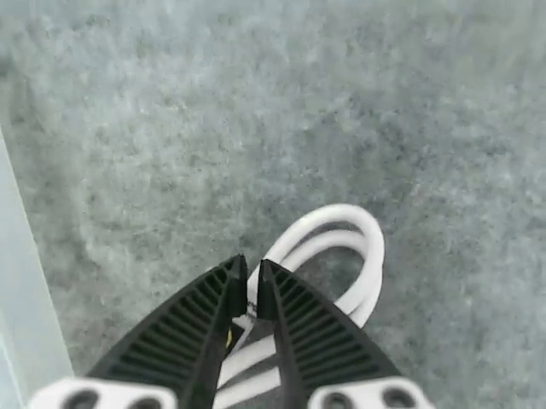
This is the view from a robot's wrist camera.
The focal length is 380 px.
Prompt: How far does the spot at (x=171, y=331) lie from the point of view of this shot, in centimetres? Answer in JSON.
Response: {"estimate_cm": 9.4}

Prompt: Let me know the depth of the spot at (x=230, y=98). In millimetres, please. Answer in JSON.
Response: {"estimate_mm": 147}

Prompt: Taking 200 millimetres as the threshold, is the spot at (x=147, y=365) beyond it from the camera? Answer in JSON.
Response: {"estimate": false}

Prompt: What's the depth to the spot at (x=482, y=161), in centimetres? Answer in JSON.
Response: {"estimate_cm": 14.0}

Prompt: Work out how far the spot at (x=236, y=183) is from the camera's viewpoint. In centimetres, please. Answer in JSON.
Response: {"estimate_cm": 14.2}

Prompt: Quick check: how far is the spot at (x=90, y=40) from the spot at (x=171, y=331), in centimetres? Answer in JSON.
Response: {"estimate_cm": 12.3}

